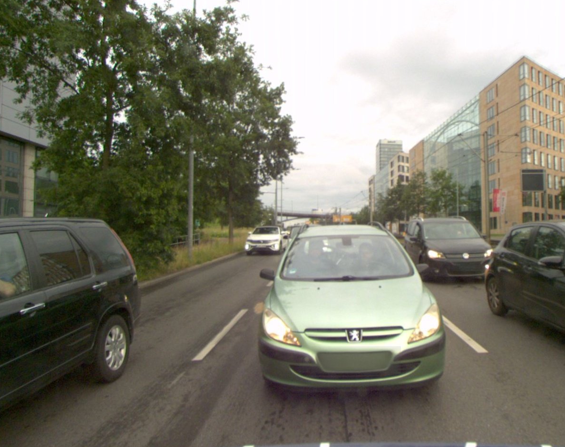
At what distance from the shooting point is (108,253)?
16.2 ft

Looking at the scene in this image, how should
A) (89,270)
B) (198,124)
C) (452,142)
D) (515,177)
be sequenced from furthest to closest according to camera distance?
(515,177) > (452,142) > (198,124) > (89,270)

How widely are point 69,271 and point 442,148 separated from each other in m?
30.3

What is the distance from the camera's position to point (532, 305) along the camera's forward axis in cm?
512

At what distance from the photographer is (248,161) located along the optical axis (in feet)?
90.9

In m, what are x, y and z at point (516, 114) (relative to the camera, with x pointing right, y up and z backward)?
(39.45, 18.19, -68.60)

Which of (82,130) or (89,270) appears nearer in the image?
(89,270)

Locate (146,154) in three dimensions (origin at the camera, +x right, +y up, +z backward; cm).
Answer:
(-395, 205, -1350)

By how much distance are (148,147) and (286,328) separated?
10440mm

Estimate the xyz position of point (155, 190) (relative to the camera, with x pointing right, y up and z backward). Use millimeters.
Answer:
(-3447, 915, -12602)

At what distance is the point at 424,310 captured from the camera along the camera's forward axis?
12.9 ft

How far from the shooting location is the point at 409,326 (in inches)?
142

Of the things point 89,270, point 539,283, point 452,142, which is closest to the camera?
point 89,270

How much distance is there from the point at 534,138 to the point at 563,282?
73985mm

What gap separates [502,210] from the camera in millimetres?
67022

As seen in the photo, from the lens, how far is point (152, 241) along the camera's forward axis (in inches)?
514

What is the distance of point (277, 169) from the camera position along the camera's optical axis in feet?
92.5

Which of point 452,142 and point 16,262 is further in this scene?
point 452,142

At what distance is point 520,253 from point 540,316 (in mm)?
1243

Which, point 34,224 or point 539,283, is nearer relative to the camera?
point 539,283

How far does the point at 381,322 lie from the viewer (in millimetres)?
3634

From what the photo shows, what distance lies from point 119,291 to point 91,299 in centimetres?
59

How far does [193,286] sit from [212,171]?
1515cm
